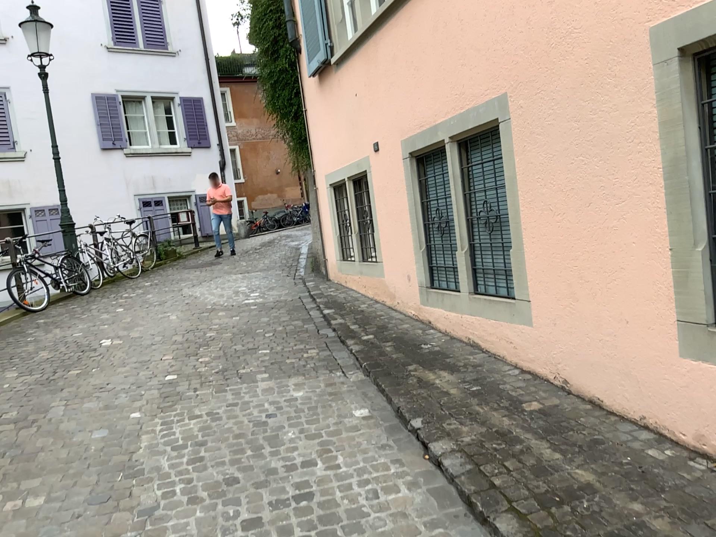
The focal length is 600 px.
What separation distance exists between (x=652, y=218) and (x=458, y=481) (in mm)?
1433

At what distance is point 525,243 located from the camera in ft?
11.4

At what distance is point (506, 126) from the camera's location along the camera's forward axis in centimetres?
354

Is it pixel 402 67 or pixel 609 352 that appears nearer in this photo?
pixel 609 352

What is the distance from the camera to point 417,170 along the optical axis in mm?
4969

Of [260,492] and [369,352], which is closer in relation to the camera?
[260,492]

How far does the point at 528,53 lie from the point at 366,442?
89.7 inches

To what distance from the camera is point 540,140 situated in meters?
3.25

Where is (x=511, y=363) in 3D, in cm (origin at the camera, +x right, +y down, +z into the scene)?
(106, 63, 394)

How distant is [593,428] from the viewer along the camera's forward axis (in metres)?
2.96

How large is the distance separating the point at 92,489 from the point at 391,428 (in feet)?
5.20

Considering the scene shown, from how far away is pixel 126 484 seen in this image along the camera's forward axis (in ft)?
9.78

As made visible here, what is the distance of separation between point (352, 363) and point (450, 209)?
139cm

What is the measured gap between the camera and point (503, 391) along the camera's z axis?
3.52 m

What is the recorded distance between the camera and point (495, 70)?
3539 millimetres

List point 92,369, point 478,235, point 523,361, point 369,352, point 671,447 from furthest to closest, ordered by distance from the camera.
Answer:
point 92,369 > point 369,352 > point 478,235 > point 523,361 > point 671,447

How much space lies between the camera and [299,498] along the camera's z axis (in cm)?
272

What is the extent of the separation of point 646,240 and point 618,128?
0.52 m

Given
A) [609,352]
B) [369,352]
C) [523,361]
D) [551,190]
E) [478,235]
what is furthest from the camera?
[369,352]

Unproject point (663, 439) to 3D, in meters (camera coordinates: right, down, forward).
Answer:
(1.45, 0.79, 2.78)

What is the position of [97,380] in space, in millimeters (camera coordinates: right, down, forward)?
(-1985, 872, 4664)

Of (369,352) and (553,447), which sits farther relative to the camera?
(369,352)

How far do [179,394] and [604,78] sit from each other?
331cm
